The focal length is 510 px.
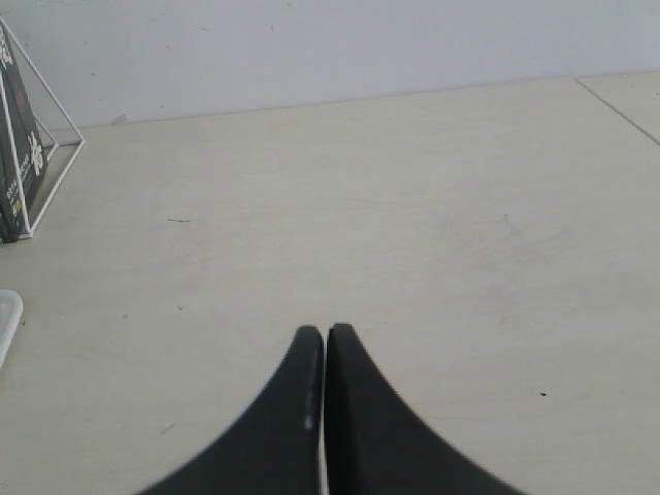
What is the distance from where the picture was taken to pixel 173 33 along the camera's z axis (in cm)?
59.5

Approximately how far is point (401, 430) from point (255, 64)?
1.970 feet

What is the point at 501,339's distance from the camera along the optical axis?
0.330 m

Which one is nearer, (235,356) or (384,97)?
(235,356)

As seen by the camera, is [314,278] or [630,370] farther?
[314,278]

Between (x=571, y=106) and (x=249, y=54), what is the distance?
0.386 m

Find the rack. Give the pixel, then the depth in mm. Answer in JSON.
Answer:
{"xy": [30, 231], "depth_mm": 466}

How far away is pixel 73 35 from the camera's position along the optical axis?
590mm

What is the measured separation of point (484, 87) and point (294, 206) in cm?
34.6

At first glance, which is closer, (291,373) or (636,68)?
(291,373)

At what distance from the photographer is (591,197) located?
17.72 inches

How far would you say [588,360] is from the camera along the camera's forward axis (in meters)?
0.312

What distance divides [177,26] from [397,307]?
0.431m

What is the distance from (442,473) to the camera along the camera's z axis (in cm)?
6.4

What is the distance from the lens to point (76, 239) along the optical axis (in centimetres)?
45.6

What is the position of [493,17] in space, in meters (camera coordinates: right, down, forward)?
(0.198, -0.251, 0.613)

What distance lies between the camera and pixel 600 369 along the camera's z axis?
306 mm

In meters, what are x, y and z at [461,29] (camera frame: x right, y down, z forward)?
(0.161, -0.238, 0.618)
